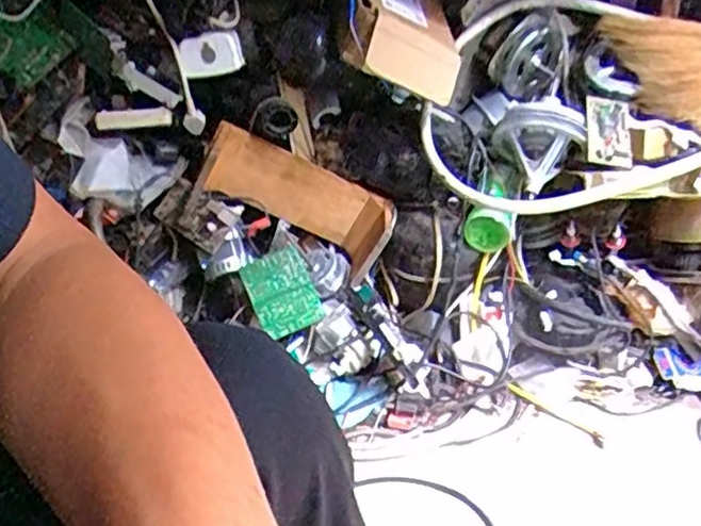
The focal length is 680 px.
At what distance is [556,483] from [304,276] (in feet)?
1.540

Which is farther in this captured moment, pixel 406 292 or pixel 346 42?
pixel 406 292

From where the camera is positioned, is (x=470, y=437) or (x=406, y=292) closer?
(x=470, y=437)

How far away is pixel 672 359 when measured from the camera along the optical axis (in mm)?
1013

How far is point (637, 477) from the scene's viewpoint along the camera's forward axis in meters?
0.947

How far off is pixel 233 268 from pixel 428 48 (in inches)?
16.72

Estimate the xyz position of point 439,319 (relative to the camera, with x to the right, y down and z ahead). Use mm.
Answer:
(140, 90, 1072)

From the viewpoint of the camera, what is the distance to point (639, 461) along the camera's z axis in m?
0.955

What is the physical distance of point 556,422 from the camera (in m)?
0.993

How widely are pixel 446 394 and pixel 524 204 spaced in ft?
0.985

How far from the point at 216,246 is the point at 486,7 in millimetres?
516

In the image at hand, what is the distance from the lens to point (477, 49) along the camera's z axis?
1025 mm

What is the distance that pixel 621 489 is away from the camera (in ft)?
3.098

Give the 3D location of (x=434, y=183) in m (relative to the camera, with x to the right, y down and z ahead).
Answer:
(0.124, -0.118, 1.006)

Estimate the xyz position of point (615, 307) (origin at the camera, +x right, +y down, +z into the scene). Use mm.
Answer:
(394, 66, 1012)

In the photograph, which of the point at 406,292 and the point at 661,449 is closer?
the point at 661,449

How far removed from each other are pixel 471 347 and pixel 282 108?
46.4 centimetres

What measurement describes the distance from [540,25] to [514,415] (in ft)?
1.874

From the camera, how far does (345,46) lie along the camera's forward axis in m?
0.930

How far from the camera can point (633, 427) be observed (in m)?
0.981

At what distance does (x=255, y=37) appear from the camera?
994 mm
